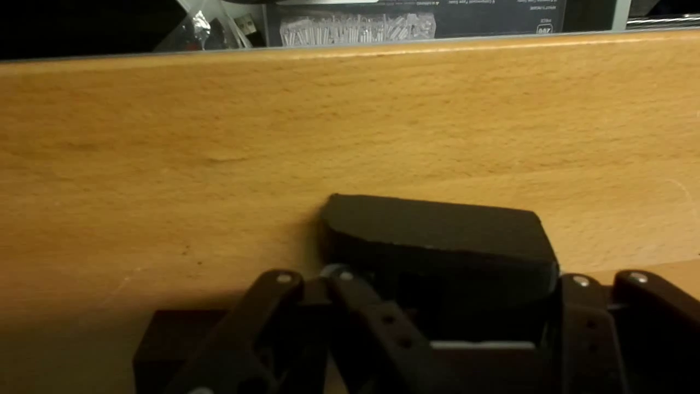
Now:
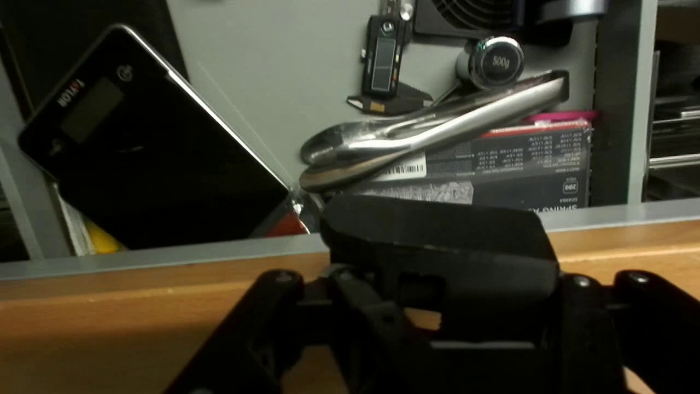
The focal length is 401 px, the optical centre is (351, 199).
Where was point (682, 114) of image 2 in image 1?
out of view
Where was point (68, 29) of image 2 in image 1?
out of view
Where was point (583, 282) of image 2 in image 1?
on the gripper
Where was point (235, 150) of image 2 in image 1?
out of view
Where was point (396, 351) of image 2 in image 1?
on the gripper
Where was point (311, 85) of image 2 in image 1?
out of view
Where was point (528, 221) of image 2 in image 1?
on the gripper
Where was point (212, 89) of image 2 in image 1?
out of view
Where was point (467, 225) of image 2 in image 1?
on the gripper
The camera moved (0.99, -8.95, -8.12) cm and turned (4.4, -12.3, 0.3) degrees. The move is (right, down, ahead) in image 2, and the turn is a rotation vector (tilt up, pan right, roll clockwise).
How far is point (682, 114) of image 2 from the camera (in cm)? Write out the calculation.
In image 1: out of view, so can't triangulate
Estimated depth ≈ 34.6 cm
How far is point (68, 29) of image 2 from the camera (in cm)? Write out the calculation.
In image 1: out of view, so can't triangulate
Estimated depth ≈ 32.4 cm
